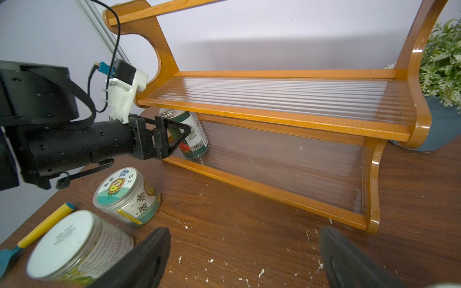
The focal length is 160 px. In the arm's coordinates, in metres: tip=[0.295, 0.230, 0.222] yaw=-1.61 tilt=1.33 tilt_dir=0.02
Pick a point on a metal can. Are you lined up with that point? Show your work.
Metal can: at (191, 135)
Where the gripper would land, going straight down: below the image
Offset right in the image ≈ -0.136 m
Offset up in the image ≈ 0.255 m
Image right, in the arm's axes = (cos(yaw), sin(yaw)) = (cos(-1.61), sin(-1.61)) = (-0.039, -0.999)
Image up, in the arm's axes = (-sin(yaw), cos(yaw)) = (0.999, -0.039)
Move = offset right × image right + offset up × image up = -0.136 × (-0.039, -0.999) + 0.255 × (0.999, -0.039) = (0.260, 0.126) m
New position = tip + move = (0.295, 0.230) + (0.260, 0.126) = (0.555, 0.356) m
Length of the move = √(0.260² + 0.126²) = 0.289 m
Lined up (within 0.02 m)? 0.289 ≥ 0.02, so no
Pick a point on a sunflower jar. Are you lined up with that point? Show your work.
Sunflower jar: at (127, 197)
Where the gripper would land, going straight down: below the image
Offset right in the image ≈ -0.232 m
Offset up in the image ≈ 0.123 m
Image right, in the arm's axes = (cos(yaw), sin(yaw)) = (cos(-1.61), sin(-1.61)) = (-0.039, -0.999)
Image up, in the arm's axes = (-sin(yaw), cos(yaw)) = (0.999, -0.039)
Move = offset right × image right + offset up × image up = -0.232 × (-0.039, -0.999) + 0.123 × (0.999, -0.039) = (0.132, 0.227) m
New position = tip + move = (0.295, 0.230) + (0.132, 0.227) = (0.427, 0.457) m
Length of the move = √(0.132² + 0.227²) = 0.263 m
Lined up (within 0.02 m)? 0.263 ≥ 0.02, so no
